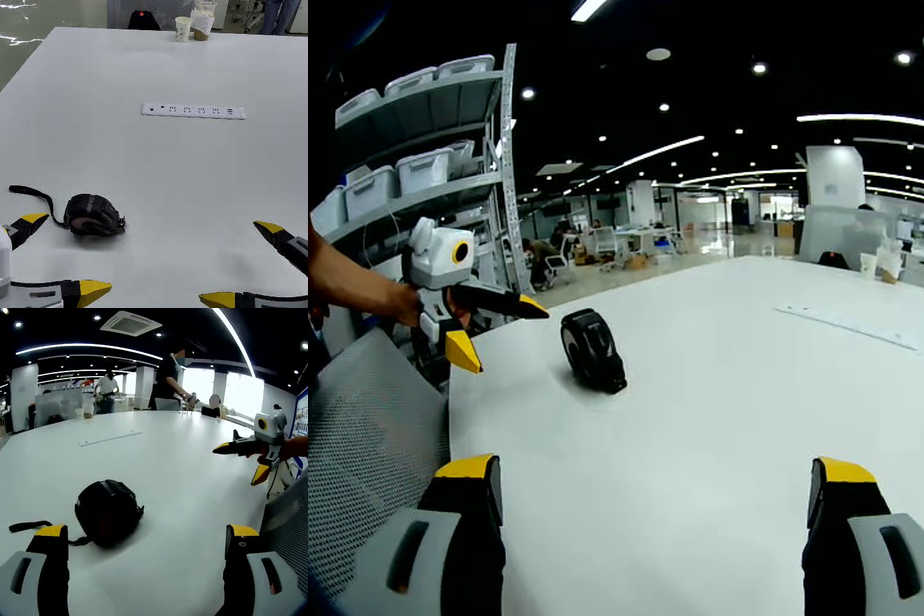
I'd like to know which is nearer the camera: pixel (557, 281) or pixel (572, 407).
Pixel (572, 407)
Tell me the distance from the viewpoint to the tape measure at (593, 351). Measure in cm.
About 30.7 centimeters
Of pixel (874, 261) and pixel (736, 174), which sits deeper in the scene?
Pixel (736, 174)
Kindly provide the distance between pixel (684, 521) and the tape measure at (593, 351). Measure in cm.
About 20.6 centimeters
